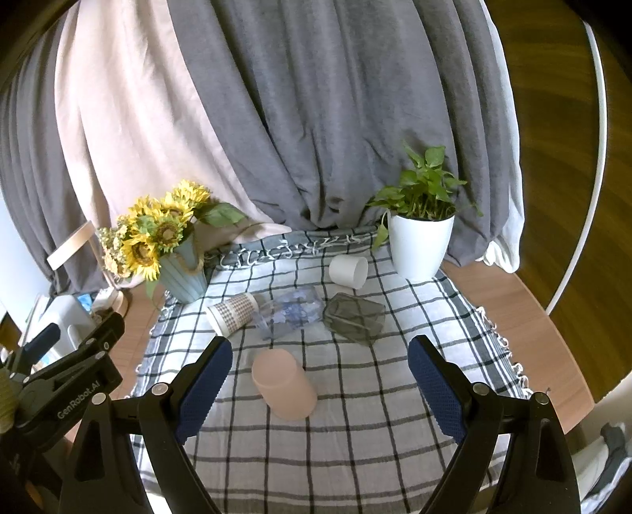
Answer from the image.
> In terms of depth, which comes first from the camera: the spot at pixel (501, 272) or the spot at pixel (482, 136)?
The spot at pixel (482, 136)
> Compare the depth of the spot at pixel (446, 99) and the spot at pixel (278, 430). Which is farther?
The spot at pixel (446, 99)
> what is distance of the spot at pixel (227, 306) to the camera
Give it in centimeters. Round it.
42 cm
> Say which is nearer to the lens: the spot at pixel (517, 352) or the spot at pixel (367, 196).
The spot at pixel (517, 352)
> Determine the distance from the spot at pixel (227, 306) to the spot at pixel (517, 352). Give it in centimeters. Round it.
54 cm
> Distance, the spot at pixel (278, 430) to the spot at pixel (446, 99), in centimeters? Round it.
65 cm
